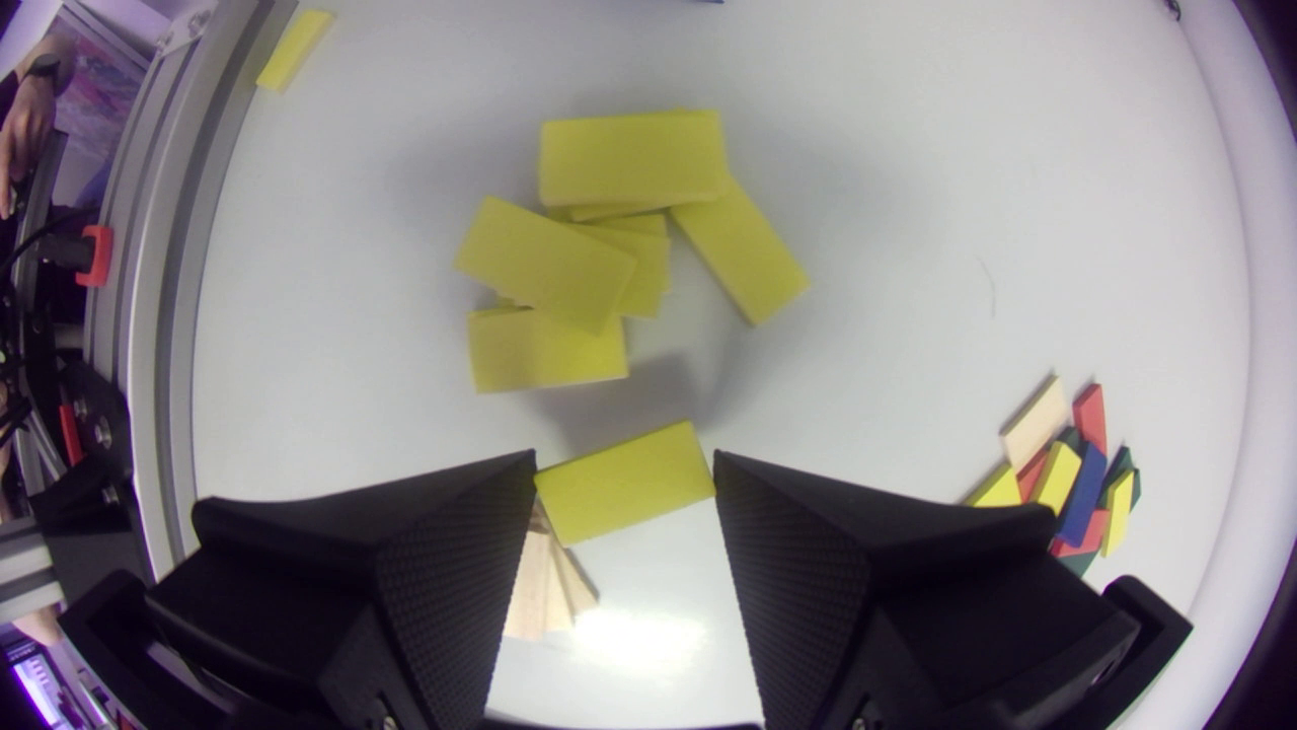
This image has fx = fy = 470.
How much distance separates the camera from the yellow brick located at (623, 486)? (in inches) 5.1 in.
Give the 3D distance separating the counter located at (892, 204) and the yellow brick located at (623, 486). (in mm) 123 mm.
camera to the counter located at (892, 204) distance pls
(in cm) 12.9 cm.
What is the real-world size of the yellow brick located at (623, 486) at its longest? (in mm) 49 mm.
